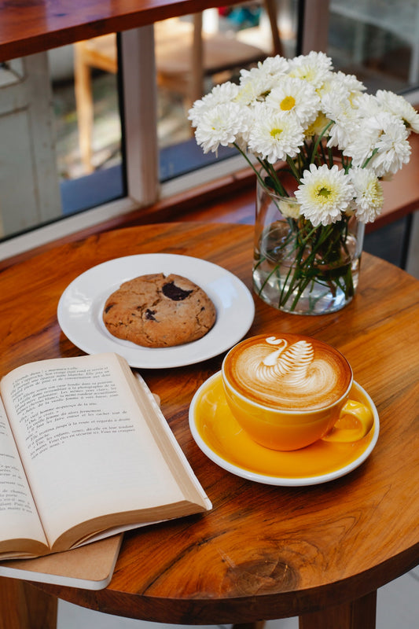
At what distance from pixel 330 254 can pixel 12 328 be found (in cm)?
46

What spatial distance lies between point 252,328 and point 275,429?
287 mm

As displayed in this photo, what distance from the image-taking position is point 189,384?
0.91 meters

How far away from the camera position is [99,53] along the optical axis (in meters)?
1.86

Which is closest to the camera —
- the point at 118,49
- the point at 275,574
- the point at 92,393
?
the point at 275,574

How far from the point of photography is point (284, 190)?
99cm

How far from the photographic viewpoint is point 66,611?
52.4 inches

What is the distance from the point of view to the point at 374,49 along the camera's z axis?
2.62 meters

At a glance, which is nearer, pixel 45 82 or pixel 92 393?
pixel 92 393

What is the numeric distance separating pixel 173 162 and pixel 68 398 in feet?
3.63

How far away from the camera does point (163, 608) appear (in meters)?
0.65

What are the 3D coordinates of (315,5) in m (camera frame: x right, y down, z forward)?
(0.27, -0.77, 1.76)

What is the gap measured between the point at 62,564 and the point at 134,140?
1.11m

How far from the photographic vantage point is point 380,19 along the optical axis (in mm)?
2557

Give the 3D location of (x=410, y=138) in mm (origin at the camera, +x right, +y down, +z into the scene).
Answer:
(566, -494, 1985)

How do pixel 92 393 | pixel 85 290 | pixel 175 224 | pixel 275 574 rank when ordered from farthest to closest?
pixel 175 224
pixel 85 290
pixel 92 393
pixel 275 574

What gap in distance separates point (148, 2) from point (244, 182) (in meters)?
0.64

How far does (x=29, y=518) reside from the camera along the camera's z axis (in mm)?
660

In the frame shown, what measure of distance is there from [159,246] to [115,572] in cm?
64

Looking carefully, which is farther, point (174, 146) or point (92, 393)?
point (174, 146)

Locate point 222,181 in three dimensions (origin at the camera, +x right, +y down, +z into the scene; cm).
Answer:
(3, -33, 176)

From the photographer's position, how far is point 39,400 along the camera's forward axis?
0.79 metres

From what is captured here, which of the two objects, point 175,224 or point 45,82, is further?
point 45,82
